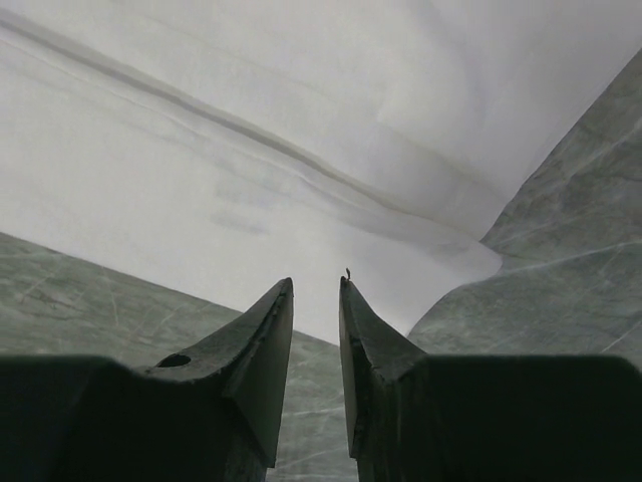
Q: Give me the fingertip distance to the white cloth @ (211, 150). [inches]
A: Looks like 3.0 inches.
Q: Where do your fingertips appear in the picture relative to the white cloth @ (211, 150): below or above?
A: The fingertips appear below the white cloth @ (211, 150) in the picture.
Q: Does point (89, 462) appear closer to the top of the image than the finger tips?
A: No.
